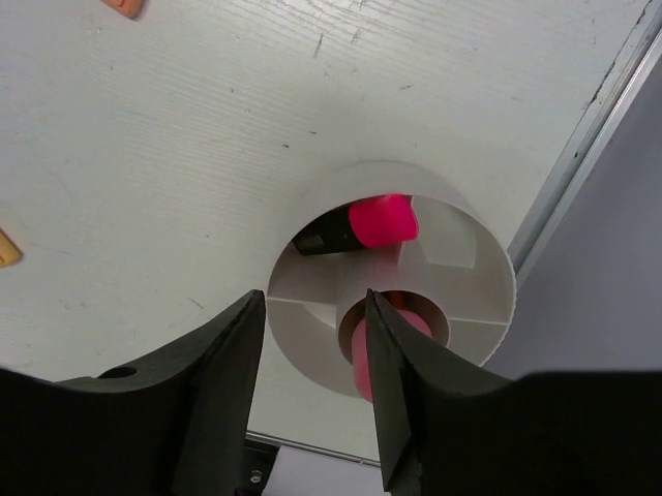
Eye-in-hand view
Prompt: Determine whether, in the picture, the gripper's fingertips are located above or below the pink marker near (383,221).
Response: Below

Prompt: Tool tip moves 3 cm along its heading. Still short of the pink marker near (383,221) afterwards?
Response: Yes

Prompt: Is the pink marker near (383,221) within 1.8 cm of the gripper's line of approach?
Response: No

